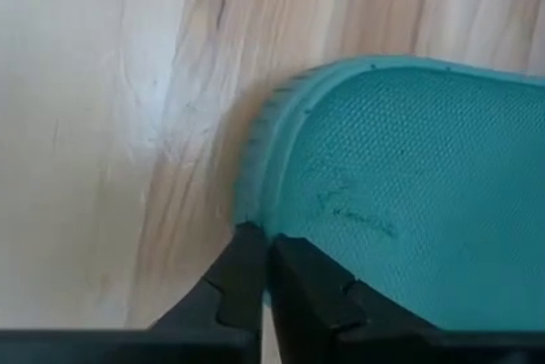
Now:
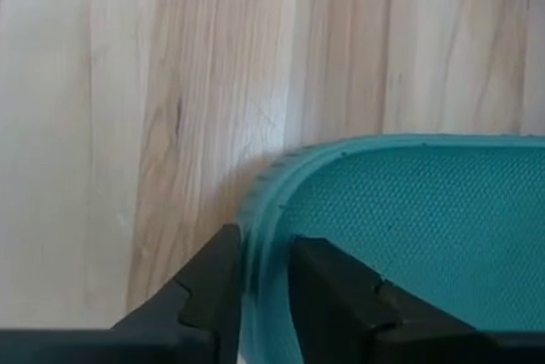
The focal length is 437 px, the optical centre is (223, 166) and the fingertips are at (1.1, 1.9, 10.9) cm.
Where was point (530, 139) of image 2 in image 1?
[533, 79]
